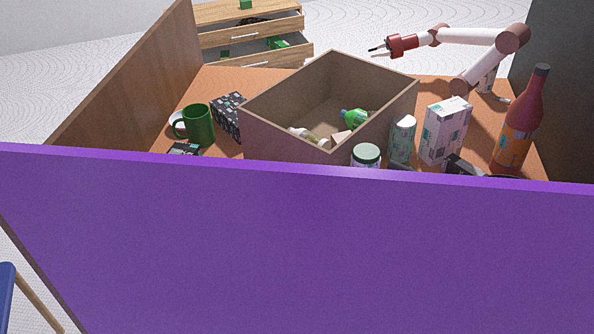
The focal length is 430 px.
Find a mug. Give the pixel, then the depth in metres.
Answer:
(197,126), 1.196 metres

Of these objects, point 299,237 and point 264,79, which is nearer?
point 299,237

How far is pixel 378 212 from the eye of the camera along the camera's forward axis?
59.7 cm

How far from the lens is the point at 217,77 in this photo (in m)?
1.55

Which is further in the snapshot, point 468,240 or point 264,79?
point 264,79

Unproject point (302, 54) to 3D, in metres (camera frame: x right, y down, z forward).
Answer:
(0.034, -0.686, 2.641)

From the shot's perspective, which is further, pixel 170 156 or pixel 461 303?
pixel 461 303

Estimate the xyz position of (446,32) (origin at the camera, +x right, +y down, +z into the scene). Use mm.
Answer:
(463, -418, 1340)

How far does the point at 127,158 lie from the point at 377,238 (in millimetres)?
375

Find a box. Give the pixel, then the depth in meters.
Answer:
(444,130), 1.082 meters

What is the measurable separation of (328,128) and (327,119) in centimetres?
4.7

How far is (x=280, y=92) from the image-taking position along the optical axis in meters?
1.20

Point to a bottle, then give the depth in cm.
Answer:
(520, 126), 100.5 cm

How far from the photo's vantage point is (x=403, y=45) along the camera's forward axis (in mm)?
1415

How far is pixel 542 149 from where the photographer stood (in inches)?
45.50

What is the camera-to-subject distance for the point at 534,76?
3.111 feet

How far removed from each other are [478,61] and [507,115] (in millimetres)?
210

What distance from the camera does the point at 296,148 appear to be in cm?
101.8

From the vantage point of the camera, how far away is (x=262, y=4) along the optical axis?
2.75 m

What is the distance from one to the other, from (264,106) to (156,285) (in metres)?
0.55

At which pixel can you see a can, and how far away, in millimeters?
[401,138], 1108 millimeters
